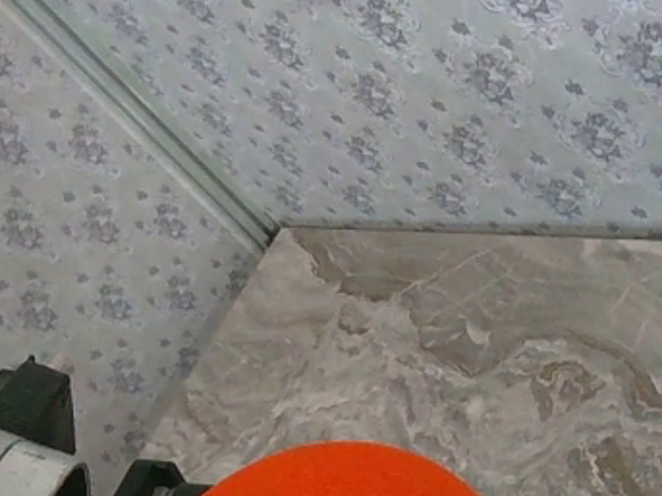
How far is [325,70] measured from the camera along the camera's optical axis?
2.085 ft

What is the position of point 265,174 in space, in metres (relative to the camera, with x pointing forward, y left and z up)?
(0.849, 0.074, 0.081)

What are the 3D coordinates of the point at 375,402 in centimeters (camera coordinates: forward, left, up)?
(64.0, -3.8, -13.2)

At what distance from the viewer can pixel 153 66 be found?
773 millimetres

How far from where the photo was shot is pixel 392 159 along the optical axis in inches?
27.36

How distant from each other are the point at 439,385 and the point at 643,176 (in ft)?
0.726

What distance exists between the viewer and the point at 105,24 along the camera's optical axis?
75.2cm

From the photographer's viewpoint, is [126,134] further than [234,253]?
No

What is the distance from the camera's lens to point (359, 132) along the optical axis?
687mm

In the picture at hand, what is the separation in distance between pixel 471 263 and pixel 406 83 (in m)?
0.177

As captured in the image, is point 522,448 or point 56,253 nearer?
point 522,448

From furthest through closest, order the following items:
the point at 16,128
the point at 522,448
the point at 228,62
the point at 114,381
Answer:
the point at 114,381
the point at 16,128
the point at 228,62
the point at 522,448

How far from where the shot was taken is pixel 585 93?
1.682 feet

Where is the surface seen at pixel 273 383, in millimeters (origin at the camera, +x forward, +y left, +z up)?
(733, 57, -133)

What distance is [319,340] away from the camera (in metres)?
0.734

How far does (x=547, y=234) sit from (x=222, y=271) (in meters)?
0.421

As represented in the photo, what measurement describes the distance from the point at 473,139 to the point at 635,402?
237 millimetres

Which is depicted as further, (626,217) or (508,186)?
(508,186)

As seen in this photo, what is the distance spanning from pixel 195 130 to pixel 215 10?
0.717 ft

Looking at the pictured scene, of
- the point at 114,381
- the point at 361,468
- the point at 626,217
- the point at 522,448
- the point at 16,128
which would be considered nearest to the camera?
the point at 361,468

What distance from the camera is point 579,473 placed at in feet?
1.613

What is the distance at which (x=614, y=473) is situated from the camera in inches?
18.81

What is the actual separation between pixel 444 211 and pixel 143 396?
0.412 meters
